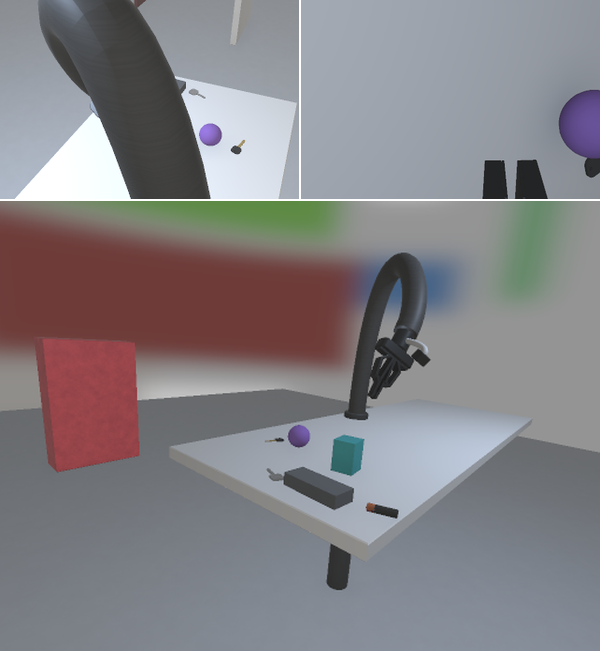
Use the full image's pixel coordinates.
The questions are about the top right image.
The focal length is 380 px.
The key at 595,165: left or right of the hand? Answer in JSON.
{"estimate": "right"}

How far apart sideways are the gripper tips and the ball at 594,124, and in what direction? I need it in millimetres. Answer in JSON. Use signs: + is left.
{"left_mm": -77}

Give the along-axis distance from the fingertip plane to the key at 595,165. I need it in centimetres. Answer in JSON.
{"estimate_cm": 19.2}

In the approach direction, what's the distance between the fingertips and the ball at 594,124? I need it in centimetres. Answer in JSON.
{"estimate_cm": 14.4}

